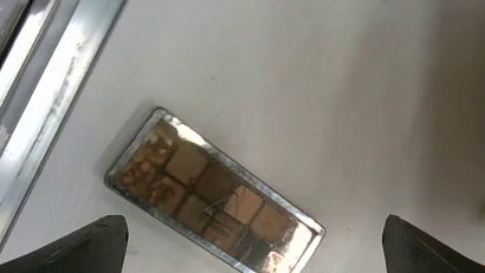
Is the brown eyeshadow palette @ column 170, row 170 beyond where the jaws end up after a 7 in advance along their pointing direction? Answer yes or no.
No.
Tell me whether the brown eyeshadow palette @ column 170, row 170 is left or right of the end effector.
left
